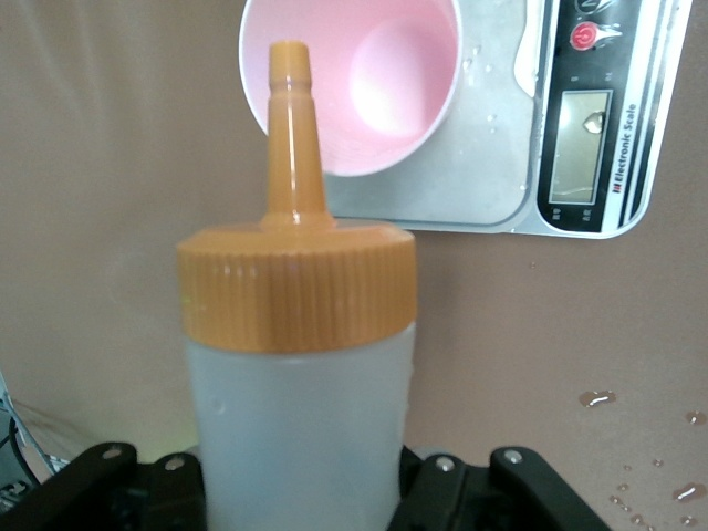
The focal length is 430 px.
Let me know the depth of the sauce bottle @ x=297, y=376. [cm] 9.5
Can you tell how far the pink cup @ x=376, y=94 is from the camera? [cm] 21.5
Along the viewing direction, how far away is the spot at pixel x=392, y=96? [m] 0.215
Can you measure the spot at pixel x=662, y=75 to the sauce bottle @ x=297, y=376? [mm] 212
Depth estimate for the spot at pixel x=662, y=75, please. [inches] 7.6
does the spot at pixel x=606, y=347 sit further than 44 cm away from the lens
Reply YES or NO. NO
